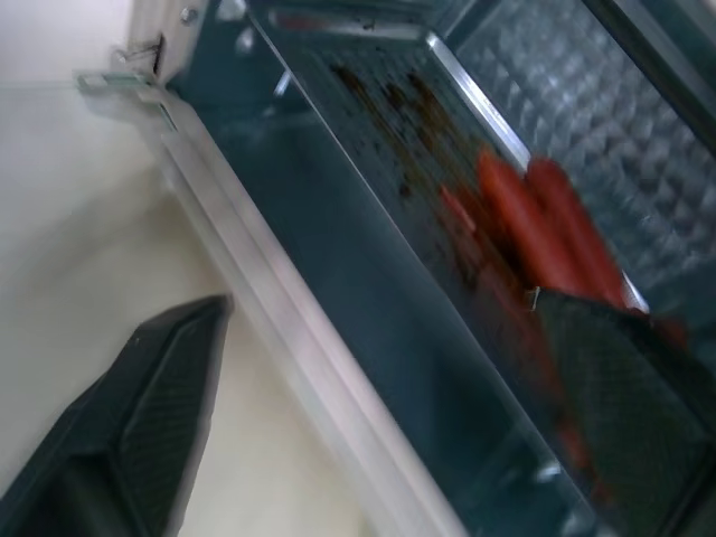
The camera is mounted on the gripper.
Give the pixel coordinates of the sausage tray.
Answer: (448, 201)
